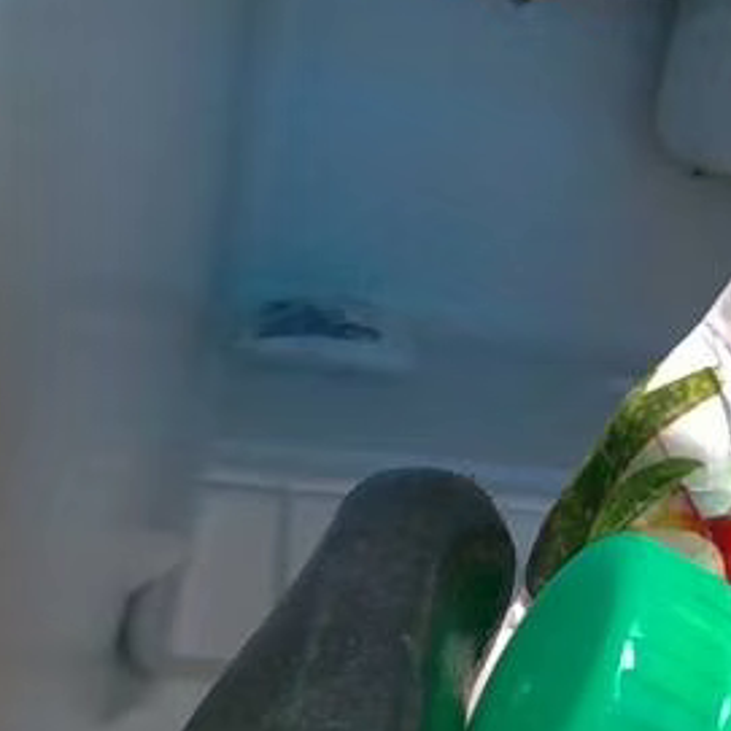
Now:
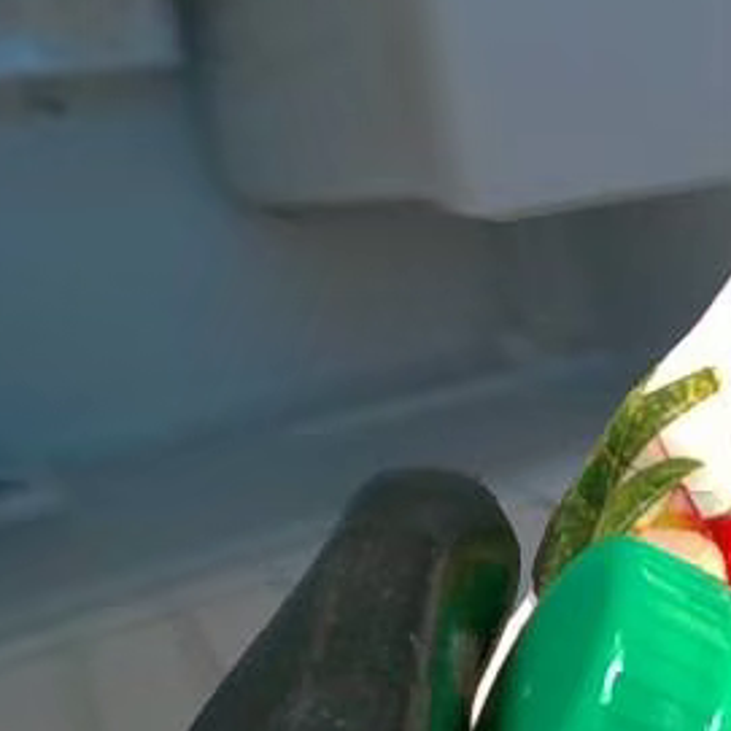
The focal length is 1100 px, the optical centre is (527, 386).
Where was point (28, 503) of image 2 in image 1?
[379, 355]
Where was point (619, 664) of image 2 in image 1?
moved
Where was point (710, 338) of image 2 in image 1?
on the gripper
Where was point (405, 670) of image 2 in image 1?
on the gripper
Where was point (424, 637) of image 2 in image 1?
on the gripper
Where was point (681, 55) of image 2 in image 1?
out of view
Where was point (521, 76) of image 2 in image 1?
out of view
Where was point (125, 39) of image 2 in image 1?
out of view
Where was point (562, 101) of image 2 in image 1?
out of view
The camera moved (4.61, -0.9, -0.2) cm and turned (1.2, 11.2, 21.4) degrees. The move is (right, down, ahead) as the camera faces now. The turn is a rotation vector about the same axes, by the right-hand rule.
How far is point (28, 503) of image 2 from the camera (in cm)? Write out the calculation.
In image 1: (379, 355)
Lens distortion: small
With the camera's turn undone = (379, 355) rotated by (-1.2, -11.2, -21.4) degrees = (159, 477)
Disparity in x = 159 - 28 = 131 px
Pixels from centre = 159 - 527 = -368 px
Depth = (focal length * move right - pixels from centre * move ahead) / disparity = (1100 * 4.61 - (-368) * (-0.2)) / 131 = (5071 - 73.6) / 131 = 4997.4 / 131 = 38.1 cm
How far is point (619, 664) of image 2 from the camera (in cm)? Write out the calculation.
In image 1: it moved, so can't triangulate
Depth by eye: about 6.9 cm
